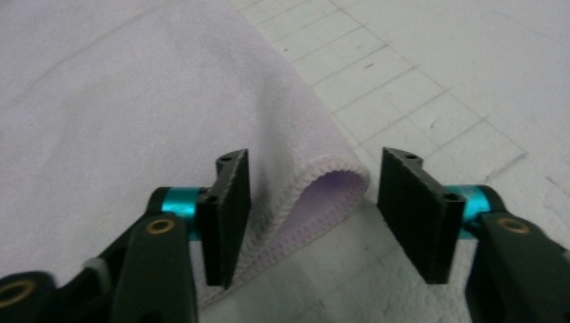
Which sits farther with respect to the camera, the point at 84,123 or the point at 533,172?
the point at 84,123

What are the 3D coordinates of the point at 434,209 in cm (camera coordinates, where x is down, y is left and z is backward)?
(1.1, -3.4, -6.6)

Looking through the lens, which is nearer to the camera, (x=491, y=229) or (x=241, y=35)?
(x=491, y=229)

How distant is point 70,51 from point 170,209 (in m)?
0.162

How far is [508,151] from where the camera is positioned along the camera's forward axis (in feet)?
0.365

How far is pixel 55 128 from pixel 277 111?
116 mm

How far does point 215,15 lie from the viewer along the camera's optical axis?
0.161 meters

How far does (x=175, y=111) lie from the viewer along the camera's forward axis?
0.441 feet

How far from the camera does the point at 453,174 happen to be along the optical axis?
0.109 meters

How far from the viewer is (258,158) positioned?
10.0cm

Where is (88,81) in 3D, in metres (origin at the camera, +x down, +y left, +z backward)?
(-0.044, 0.109, -0.161)

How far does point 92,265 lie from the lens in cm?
6.1

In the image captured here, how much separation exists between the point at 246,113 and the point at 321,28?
75 mm

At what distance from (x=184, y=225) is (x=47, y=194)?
0.087 m

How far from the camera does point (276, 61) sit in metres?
0.123

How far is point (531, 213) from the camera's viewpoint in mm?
100

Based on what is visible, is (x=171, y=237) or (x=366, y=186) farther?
(x=366, y=186)
